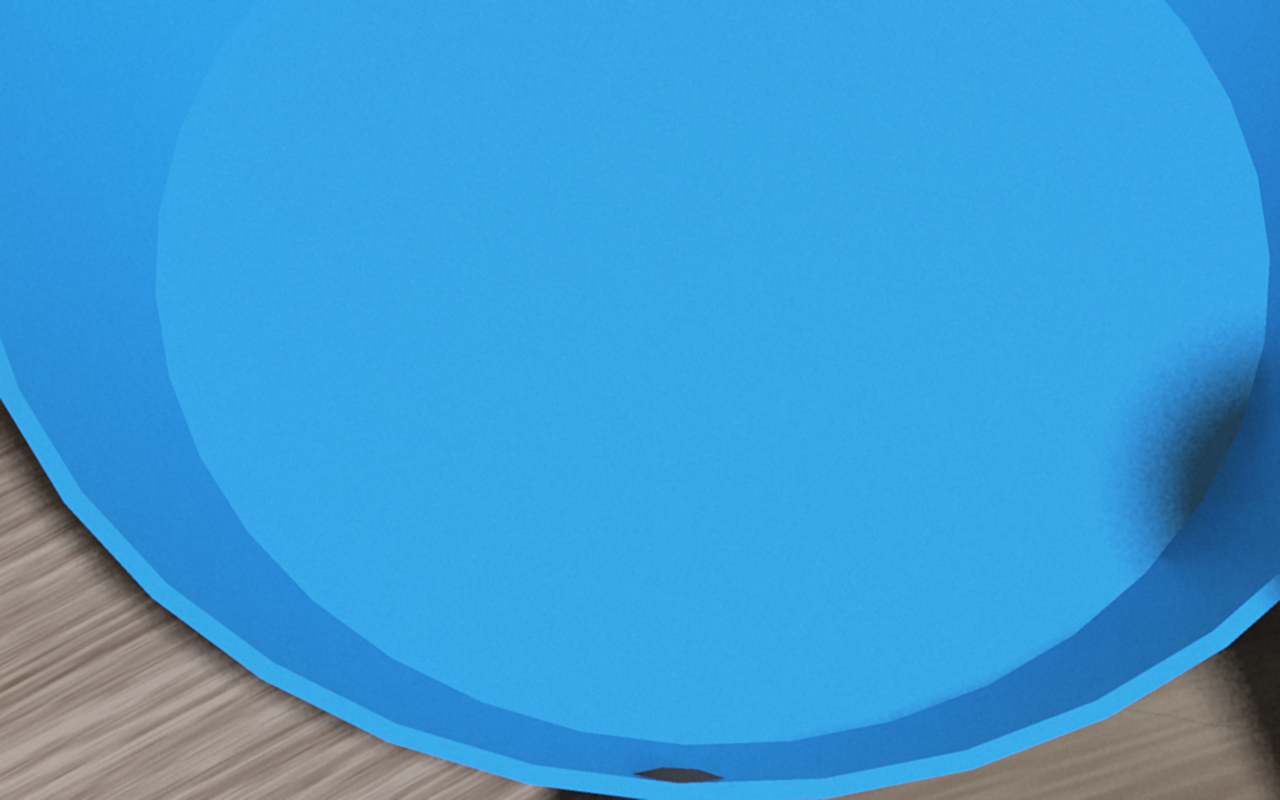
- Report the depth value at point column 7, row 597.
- about 54.0cm
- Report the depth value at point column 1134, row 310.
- about 55.8cm
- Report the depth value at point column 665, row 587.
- about 53.3cm
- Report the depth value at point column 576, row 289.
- about 56.1cm
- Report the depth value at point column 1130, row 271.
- about 56.2cm
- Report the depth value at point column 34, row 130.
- about 54.4cm
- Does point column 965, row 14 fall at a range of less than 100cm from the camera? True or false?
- true
